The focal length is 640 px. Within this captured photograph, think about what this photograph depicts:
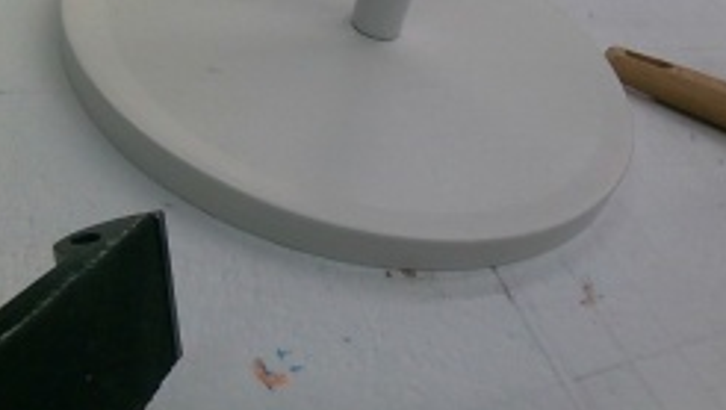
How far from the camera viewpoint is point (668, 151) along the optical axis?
0.268 meters

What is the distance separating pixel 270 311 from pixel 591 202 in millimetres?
112

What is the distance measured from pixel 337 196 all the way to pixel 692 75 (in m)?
0.198

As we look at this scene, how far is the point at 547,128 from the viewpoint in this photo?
0.754 ft

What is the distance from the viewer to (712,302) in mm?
203

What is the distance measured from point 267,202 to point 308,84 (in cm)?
5.8

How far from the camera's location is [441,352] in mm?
162

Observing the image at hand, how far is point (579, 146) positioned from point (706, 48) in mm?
193

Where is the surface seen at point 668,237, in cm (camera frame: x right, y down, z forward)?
(11.1, 1.2, 22.3)

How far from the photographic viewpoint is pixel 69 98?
19.4 cm

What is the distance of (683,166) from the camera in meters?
0.263

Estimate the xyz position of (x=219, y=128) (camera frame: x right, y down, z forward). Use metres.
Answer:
(-0.040, -0.022, 0.186)

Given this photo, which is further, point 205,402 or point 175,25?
point 175,25

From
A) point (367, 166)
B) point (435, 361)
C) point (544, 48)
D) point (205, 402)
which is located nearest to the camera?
point (205, 402)

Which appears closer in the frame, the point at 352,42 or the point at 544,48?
the point at 352,42

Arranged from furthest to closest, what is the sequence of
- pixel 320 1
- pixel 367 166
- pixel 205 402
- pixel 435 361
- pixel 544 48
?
pixel 544 48 > pixel 320 1 > pixel 367 166 > pixel 435 361 > pixel 205 402

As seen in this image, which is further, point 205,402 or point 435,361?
point 435,361

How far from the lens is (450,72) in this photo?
0.239m

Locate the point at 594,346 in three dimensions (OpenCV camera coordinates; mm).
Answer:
(66, 40, 177)

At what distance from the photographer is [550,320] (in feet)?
0.588

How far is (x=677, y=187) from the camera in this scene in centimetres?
24.9

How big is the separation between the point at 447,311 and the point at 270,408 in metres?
0.055

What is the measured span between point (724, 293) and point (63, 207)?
205mm
